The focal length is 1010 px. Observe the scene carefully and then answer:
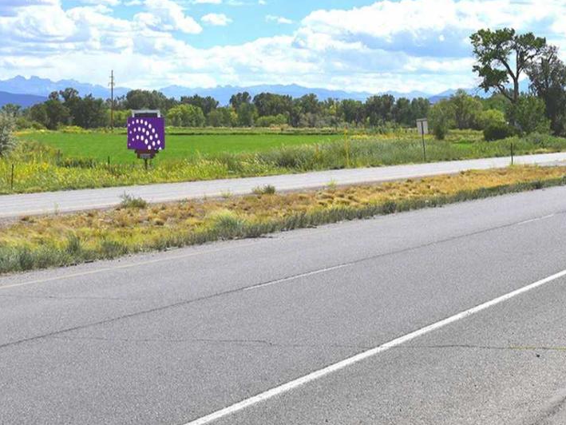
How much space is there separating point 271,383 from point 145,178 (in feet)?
108

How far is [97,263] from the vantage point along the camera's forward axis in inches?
609

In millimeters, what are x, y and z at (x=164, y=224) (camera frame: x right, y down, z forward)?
(-2666, 261, 22788)

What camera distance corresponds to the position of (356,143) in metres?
60.6

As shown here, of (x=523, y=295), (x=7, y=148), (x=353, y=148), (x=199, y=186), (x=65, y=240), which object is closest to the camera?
(x=523, y=295)

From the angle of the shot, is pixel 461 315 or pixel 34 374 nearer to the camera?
pixel 34 374

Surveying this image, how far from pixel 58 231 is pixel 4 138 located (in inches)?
1015

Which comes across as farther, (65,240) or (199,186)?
(199,186)

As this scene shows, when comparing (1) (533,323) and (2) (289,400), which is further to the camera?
(1) (533,323)

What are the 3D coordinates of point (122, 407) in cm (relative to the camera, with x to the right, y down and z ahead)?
(-112, 135, 701)

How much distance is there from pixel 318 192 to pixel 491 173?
13.7 m

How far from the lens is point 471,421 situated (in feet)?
21.8

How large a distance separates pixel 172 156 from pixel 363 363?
59.9 meters

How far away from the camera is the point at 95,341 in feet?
30.4

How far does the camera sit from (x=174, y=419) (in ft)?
22.0

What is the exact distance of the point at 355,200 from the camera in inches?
1176

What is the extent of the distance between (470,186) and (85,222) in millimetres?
16944

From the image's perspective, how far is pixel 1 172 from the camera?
3862 centimetres

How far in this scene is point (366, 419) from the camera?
6664 mm

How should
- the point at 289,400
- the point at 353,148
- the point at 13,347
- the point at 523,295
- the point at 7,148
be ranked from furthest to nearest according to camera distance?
the point at 353,148, the point at 7,148, the point at 523,295, the point at 13,347, the point at 289,400

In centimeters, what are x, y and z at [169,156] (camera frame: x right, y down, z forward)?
(-724, -354, 6454)

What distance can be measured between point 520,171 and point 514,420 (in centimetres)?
3968

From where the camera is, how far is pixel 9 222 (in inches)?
886
